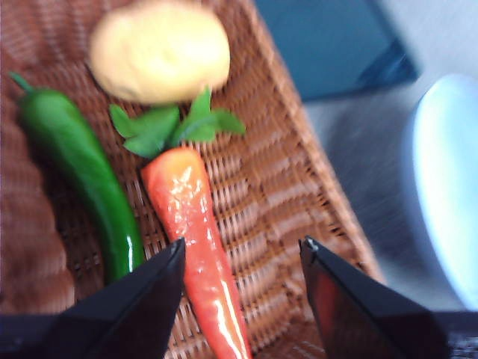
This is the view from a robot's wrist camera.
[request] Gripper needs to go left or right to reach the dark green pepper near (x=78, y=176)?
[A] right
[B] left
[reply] [B]
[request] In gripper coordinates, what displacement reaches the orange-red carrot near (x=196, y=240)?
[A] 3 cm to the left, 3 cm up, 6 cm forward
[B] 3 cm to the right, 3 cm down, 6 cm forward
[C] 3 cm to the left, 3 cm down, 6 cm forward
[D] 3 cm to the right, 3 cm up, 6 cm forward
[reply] [C]
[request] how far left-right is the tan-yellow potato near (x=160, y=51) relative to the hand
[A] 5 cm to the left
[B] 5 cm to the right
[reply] [A]
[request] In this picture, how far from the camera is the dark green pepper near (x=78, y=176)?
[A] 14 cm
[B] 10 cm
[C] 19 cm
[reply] [C]
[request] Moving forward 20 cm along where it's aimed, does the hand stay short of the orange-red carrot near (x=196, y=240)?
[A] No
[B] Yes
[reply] [A]
